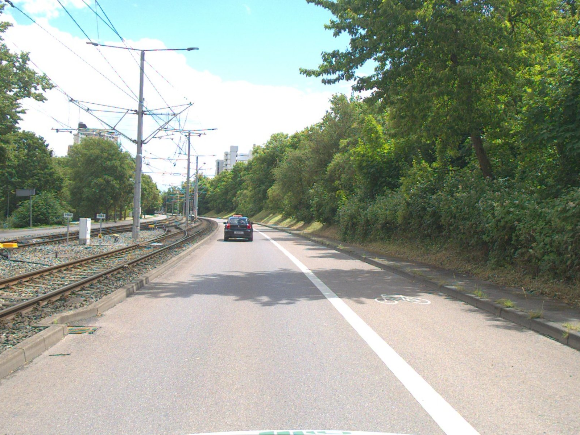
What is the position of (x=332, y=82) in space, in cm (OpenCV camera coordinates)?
(120, -366, 1668)

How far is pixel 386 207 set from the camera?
2552cm

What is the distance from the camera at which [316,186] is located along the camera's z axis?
47.4 metres

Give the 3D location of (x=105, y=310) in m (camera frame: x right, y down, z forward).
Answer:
(-2.85, 1.37, 8.98)

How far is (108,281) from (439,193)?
1107 centimetres

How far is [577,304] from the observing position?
973 cm

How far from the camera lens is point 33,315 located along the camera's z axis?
8.71 metres

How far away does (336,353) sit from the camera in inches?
259

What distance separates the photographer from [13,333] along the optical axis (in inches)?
283

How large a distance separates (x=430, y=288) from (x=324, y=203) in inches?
1237

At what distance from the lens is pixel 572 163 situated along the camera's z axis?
1268 cm

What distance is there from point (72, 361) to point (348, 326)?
380cm

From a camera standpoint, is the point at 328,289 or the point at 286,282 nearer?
the point at 328,289

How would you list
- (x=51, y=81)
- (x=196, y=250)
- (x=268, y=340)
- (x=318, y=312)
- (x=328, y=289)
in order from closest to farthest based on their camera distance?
(x=268, y=340) → (x=318, y=312) → (x=328, y=289) → (x=196, y=250) → (x=51, y=81)

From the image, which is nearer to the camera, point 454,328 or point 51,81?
point 454,328

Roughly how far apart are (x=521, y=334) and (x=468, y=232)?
7.87 meters

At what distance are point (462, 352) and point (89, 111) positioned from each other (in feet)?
105

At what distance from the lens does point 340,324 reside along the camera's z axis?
8412 millimetres

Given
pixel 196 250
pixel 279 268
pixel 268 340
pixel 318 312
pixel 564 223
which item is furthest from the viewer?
pixel 196 250

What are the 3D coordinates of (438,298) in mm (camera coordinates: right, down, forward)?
(2844, 1479, 11337)

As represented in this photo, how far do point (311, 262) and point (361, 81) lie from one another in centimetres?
648

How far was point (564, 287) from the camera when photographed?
10731mm

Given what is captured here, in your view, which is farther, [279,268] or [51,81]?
[51,81]
